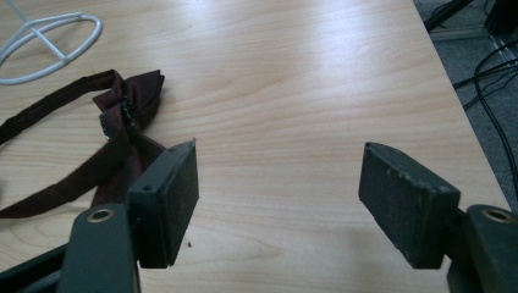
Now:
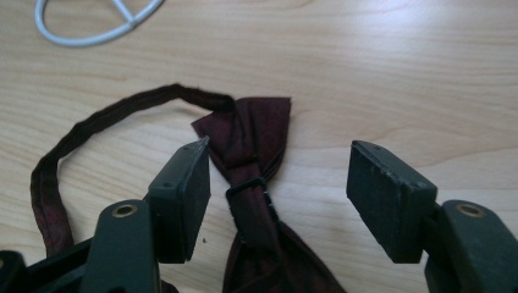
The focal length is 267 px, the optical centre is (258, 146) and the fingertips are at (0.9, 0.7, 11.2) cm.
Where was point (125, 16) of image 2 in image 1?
[58, 56]
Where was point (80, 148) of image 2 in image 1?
[13, 140]
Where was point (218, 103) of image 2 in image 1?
[108, 78]
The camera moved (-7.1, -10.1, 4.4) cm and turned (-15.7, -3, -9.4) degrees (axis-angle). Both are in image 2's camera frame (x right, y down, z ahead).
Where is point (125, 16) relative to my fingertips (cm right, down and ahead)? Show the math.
Match in image 1: (58, 56)
Lens distortion: small
Corrected for the turn = (58, 56) rotated by (15.7, 3, 9.4) degrees = (75, -67)
Shift in y = -67 - 16 = -83 px
Pixels from centre = -67 - 146 = -213 px
Depth = (focal length × move down - pixels from centre × move ahead) / shift = (267 × (-10.1) - (-213) × 4.4) / (-83) = (-2696.7 - (-937.2)) / (-83) = -1759.5 / (-83) = 21.2 cm
Right of the camera ≈ -10.7 cm
Down from the camera ≈ -10.4 cm
From the fingertips = (right, down, depth) - fingertips = (-10.7, -10.4, 21.2) - (0.9, 0.7, 11.2) = (-11.6, -11.1, 10.0) cm
Between the fingers? no
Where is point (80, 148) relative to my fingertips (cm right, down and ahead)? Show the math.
Match in image 1: (13, 140)
Lens distortion: small
Corrected for the turn = (13, 140) rotated by (15.7, 3, 9.4) degrees = (33, 26)
Shift in y = 26 - 148 = -122 px
Pixels from centre = 26 - 146 = -120 px
Depth = (focal length × move down - pixels from centre × move ahead) / shift = (267 × (-10.1) - (-120) × 4.4) / (-122) = (-2696.7 - (-528)) / (-122) = -2168.7 / (-122) = 17.8 cm
Right of the camera = (x - centre x) × depth / focal length = (80 - 258) × 17.8 / 267 = -11.9 cm
Down from the camera = (y - centre y) × depth / focal length = (148 - 146) × 17.8 / 267 = 0.1 cm
From the fingertips = (right, down, depth) - fingertips = (-11.9, 0.1, 17.8) - (0.9, 0.7, 11.2) = (-12.8, -0.6, 6.6) cm
Between the fingers? no
